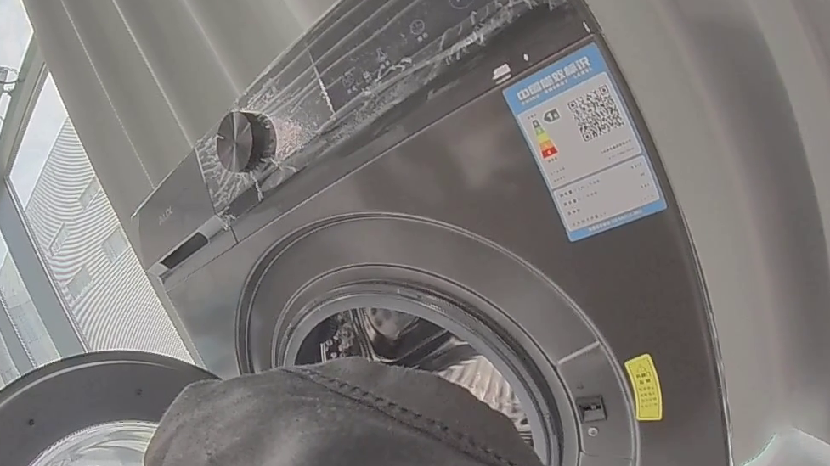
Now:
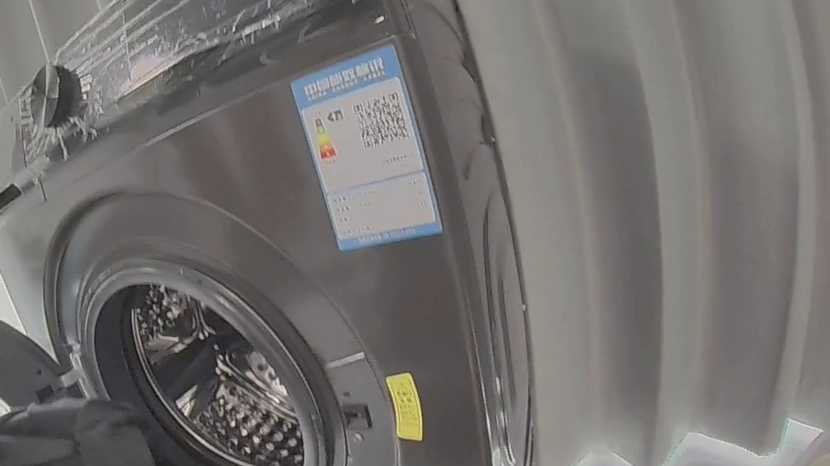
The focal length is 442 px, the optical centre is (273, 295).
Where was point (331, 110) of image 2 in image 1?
[547, 111]
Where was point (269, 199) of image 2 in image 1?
[492, 204]
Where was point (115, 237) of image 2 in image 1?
[320, 267]
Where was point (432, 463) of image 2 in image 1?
[678, 441]
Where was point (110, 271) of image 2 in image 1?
[314, 302]
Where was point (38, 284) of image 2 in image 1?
[229, 327]
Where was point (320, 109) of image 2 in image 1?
[536, 112]
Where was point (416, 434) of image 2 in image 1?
[657, 414]
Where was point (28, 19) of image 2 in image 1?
[151, 86]
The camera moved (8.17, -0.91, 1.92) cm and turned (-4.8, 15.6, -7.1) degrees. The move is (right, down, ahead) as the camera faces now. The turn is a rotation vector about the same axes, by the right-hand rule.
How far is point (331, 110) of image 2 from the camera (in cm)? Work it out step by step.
In image 1: (547, 111)
Lens distortion: too large to triangulate
Estimated depth ≈ 24.7 cm
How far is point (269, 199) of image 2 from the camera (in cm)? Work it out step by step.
In image 1: (492, 204)
Lens distortion: too large to triangulate
Estimated depth ≈ 29.3 cm
